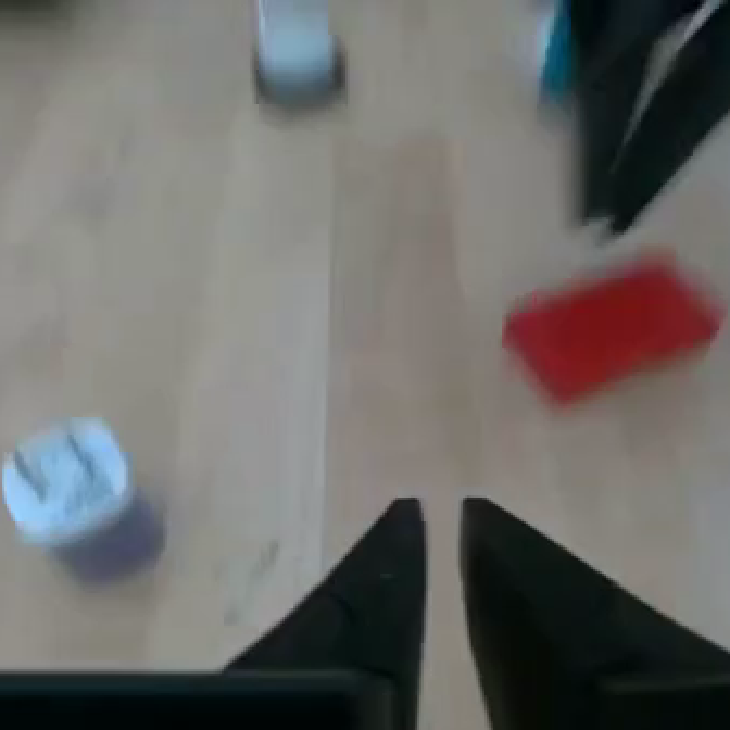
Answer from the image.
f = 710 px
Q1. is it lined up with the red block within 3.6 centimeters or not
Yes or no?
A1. No.

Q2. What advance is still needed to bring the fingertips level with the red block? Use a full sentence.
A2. Measured along the approach axis, the fingertips are short of the red block by 11.6 centimeters.

